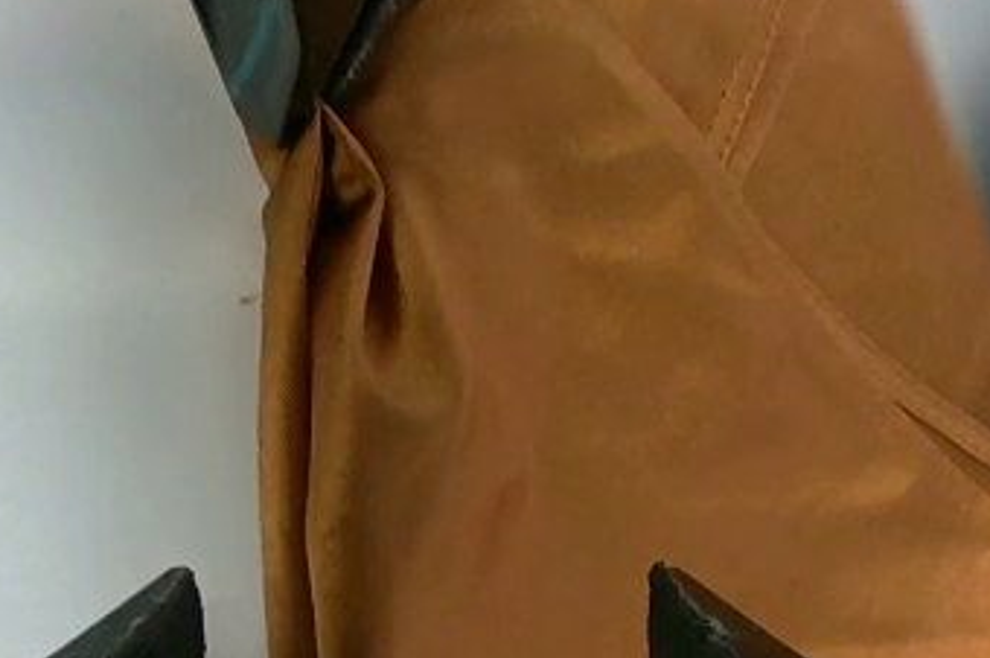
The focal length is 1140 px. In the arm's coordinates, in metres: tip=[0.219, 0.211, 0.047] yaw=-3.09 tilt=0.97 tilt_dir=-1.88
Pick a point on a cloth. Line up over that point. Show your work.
Cloth: pixel (636, 283)
Going straight down, the gripper lands at: (325, 591)
Error right in the picture ≈ 0.062 m
Error up in the picture ≈ 0.053 m
Picture right, in the arm's axes = (cos(yaw), sin(yaw)) = (cos(-3.09), sin(-3.09)) = (-0.999, -0.052)
Picture up, in the arm's axes = (-sin(yaw), cos(yaw)) = (0.052, -0.999)
Move = error right × picture right + error up × picture up = 0.062 × (-0.999, -0.052) + 0.053 × (0.052, -0.999) = (-0.059, -0.056) m
Goal = tip + move = (0.219, 0.211) + (-0.059, -0.056) = (0.160, 0.155) m
Length of the move = √((-0.059)² + (-0.056)²) = 0.081 m
Lined up already (within 0.02 m)? 0.081 ≥ 0.02, so no
